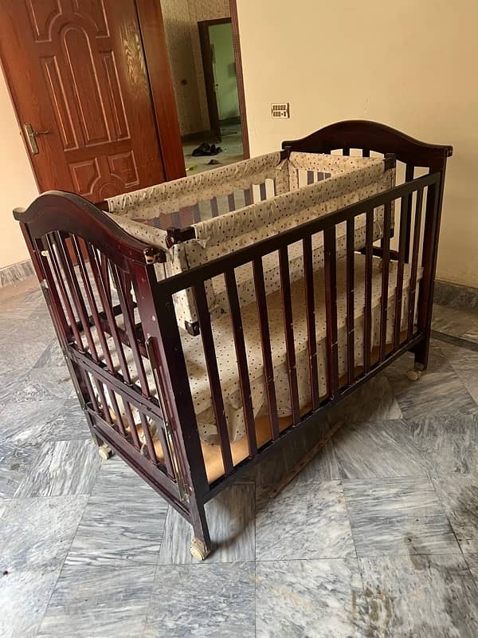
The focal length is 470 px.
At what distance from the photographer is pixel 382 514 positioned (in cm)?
139

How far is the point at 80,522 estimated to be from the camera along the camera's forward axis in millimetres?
1480

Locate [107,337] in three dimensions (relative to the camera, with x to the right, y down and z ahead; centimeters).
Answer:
(-46, 7, 163)

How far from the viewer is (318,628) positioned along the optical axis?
113 cm

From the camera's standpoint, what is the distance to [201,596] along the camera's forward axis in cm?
123

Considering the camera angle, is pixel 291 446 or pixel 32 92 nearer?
pixel 291 446

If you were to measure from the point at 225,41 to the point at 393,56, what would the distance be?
764 cm

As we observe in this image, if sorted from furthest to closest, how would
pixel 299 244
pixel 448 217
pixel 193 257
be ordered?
pixel 448 217 > pixel 299 244 > pixel 193 257

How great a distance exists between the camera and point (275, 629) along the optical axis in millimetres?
1144

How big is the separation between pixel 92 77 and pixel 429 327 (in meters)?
2.78

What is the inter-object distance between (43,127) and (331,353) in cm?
261

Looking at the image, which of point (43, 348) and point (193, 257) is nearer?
point (193, 257)

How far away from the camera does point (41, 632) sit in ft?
3.90

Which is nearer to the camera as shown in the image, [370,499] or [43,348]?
[370,499]

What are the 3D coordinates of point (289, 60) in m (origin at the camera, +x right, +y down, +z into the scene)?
(0.27, -1.40, 2.54)

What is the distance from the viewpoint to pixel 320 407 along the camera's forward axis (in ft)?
5.09

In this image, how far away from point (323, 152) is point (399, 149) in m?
0.39

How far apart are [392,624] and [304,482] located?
48cm

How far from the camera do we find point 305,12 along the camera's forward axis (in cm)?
237

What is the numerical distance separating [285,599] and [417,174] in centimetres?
193

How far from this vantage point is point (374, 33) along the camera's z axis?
2.18m

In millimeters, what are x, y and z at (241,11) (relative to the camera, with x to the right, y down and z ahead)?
(16, -1728, 2643)

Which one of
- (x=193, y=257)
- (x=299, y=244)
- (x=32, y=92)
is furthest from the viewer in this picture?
(x=32, y=92)
